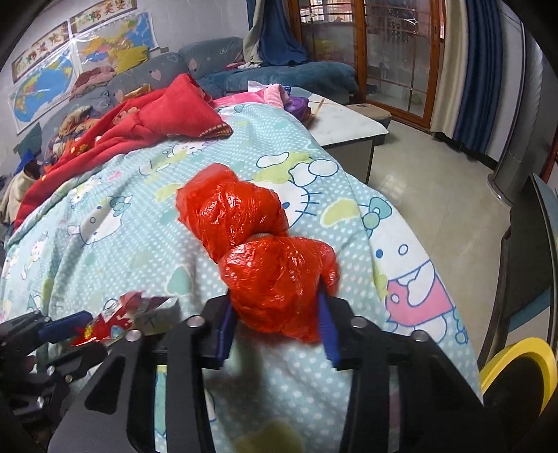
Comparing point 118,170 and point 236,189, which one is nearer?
point 236,189

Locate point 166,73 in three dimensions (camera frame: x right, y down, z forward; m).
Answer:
(-1.238, -1.731, 1.667)

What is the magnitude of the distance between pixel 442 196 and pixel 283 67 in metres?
1.504

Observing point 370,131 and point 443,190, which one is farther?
point 443,190

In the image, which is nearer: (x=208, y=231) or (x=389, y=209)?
(x=208, y=231)

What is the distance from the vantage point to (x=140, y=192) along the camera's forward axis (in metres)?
0.223

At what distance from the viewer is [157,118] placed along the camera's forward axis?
29.5cm

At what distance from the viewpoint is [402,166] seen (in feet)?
3.702

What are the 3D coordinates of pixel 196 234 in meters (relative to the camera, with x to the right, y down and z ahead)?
(-0.047, 0.003, 0.120)

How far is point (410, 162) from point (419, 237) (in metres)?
0.638

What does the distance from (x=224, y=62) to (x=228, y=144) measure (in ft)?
8.743

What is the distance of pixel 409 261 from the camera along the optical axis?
0.122 m

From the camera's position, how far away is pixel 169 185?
22.3cm

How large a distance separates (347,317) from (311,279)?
0.025 metres

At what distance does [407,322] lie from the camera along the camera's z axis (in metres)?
0.099

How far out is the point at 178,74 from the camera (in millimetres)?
1764

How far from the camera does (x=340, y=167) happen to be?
0.668 ft

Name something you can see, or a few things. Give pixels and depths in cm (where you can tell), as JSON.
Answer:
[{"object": "low white table", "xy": [349, 125], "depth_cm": 60.4}, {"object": "wrapper", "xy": [112, 321]}, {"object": "red blanket", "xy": [146, 122], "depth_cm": 30.5}, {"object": "crumpled red plastic bag", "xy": [258, 240], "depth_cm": 10.1}]
